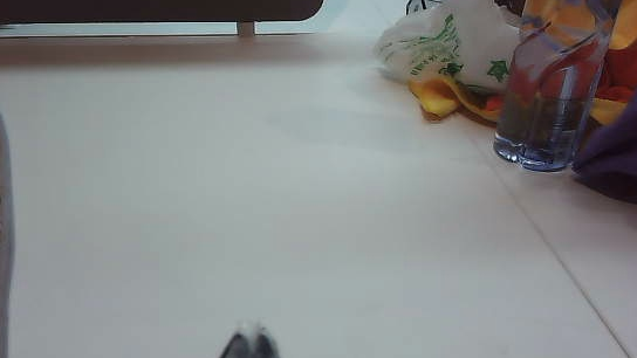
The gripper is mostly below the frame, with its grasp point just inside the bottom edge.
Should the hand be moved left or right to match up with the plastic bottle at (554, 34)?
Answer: right
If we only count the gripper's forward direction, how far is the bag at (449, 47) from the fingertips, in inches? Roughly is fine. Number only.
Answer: 16
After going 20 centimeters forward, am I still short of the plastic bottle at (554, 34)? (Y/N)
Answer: Y
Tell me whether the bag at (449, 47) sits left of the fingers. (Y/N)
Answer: N
